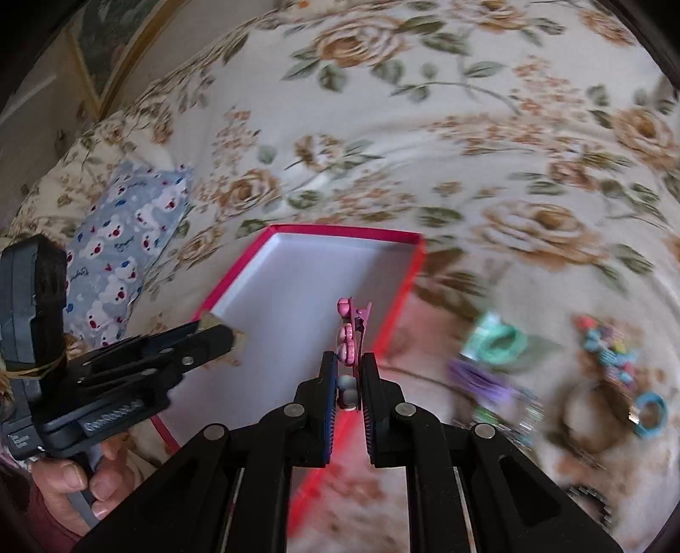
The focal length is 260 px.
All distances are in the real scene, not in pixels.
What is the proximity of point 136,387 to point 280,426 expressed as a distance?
0.072 m

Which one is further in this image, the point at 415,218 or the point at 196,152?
the point at 196,152

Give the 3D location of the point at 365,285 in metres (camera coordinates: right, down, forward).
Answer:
(0.020, -0.006, 0.256)

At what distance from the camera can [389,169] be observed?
0.391 m

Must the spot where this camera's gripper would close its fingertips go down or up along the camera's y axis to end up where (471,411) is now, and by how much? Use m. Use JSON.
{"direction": "down", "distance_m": 0.045}

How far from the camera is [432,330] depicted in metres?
0.205

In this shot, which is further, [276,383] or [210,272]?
[210,272]

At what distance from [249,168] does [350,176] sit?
9.25 inches

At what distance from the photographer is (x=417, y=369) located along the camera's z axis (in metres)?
0.186

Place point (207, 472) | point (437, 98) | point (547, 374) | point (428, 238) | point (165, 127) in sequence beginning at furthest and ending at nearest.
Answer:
point (165, 127) → point (437, 98) → point (428, 238) → point (547, 374) → point (207, 472)

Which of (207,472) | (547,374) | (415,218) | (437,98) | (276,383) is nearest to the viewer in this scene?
(207,472)

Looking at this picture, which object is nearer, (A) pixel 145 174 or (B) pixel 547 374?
(B) pixel 547 374

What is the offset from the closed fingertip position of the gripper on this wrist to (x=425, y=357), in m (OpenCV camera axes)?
(0.061, 0.014, 0.062)

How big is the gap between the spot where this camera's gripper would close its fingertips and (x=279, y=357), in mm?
121

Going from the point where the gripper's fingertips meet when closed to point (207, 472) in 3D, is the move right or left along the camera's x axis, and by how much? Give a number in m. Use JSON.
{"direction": "left", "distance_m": 0.035}

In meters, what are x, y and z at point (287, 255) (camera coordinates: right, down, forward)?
(-0.075, -0.047, 0.331)

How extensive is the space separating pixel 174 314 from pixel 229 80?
504 millimetres

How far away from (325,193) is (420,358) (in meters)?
0.340

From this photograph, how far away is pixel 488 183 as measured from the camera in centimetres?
28.8

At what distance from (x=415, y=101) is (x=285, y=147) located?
26.4cm

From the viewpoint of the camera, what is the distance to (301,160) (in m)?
0.456

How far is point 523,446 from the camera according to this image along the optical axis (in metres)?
0.116

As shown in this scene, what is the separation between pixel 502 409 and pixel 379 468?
9.2 cm

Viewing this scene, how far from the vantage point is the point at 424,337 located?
0.668 feet

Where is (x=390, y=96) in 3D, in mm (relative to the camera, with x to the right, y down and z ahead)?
(78, -339, 357)

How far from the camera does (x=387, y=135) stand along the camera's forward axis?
40.2 cm

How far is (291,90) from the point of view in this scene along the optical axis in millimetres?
386
